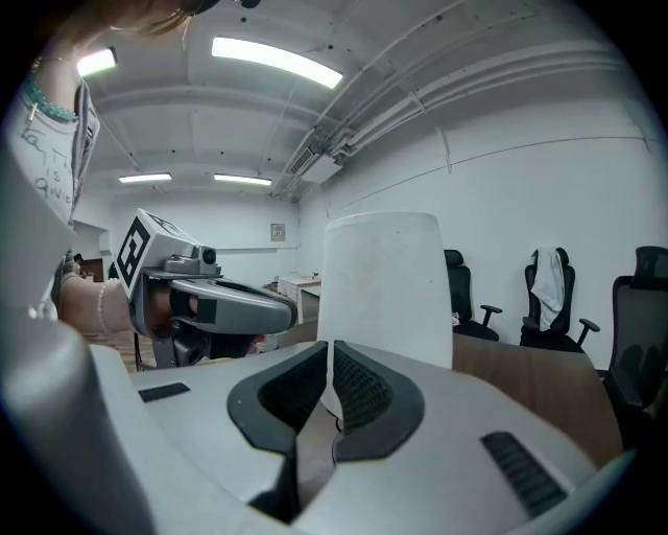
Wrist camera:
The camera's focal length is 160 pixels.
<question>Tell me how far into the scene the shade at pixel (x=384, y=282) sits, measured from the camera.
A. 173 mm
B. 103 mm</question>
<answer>B</answer>
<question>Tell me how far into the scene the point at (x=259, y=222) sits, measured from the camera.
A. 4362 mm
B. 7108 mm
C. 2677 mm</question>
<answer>A</answer>
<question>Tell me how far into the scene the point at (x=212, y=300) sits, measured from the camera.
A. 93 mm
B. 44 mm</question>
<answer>A</answer>
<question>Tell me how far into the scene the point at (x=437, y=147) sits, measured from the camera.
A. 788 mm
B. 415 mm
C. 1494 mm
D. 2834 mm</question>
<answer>C</answer>
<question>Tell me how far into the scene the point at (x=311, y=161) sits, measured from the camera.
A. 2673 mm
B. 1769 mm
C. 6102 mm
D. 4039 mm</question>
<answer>A</answer>
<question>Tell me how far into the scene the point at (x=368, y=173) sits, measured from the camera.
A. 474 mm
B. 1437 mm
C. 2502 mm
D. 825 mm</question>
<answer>C</answer>
